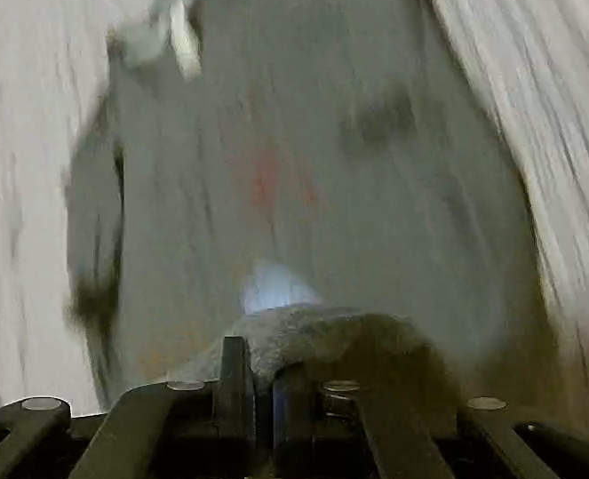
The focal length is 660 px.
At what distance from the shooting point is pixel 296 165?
382 millimetres

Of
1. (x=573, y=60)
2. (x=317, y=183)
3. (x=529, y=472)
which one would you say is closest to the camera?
(x=529, y=472)

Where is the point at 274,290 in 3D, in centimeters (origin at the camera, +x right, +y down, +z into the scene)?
(-1.2, 3.1, 39.9)

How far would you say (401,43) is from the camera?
1.027 ft

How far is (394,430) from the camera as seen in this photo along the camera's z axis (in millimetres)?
85

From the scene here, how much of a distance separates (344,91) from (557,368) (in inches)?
7.15

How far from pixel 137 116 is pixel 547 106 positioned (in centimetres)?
36.4

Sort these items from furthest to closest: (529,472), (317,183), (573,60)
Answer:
(317,183)
(573,60)
(529,472)

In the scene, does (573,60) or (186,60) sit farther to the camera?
(186,60)

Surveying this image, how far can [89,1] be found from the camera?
61.9cm

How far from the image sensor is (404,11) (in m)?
0.311

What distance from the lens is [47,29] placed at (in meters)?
0.716

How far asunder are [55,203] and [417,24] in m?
0.513

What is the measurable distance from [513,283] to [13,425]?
23.3cm

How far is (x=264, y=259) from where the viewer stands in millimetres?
407

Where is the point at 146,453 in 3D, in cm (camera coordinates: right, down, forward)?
(-1.8, 2.7, 7.7)

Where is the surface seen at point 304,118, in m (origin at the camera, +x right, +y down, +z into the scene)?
(0.006, -0.069, 0.375)

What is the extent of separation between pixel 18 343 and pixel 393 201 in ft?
2.248

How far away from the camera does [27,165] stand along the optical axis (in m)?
0.772

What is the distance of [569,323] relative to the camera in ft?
0.841

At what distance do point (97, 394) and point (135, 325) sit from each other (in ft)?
0.434

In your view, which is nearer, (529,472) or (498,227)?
(529,472)
